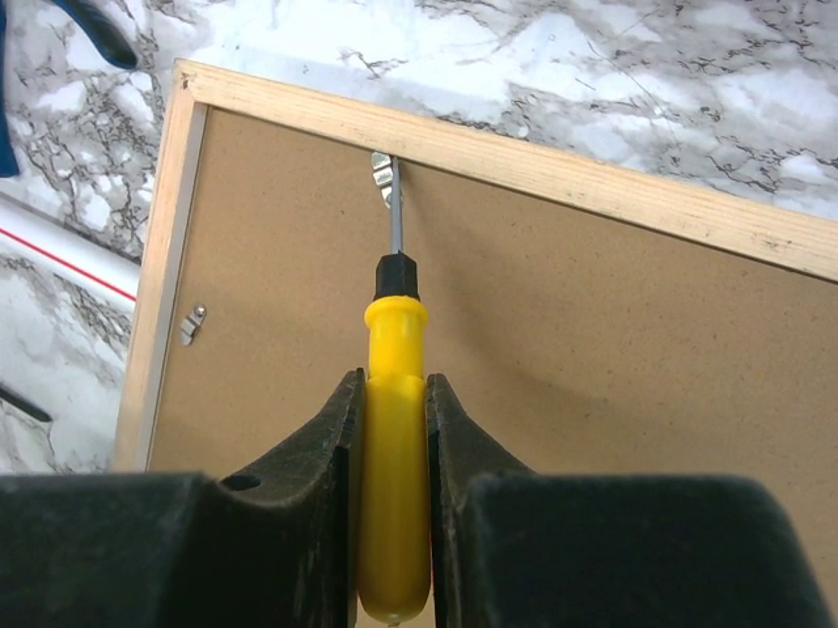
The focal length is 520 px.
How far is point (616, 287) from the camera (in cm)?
17.6
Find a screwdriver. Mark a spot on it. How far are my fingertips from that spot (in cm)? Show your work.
Where the fingertips would meet: at (402, 385), depth ≈ 14.9 cm
Screwdriver: at (394, 537), depth ≈ 10.6 cm
Ahead = object depth − fingertip depth = 10.6 − 14.9 = -4.3 cm
Right of the fingertips ≈ 0.0 cm
Down from the fingertips ≈ 2.6 cm
Distance = √(ahead² + right² + down²) = √((-4.3)² + 0.0² + 2.6²) = 5.0 cm
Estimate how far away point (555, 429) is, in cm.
19.1
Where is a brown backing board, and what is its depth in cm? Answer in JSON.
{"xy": [609, 346], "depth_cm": 18.0}
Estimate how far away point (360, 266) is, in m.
0.207
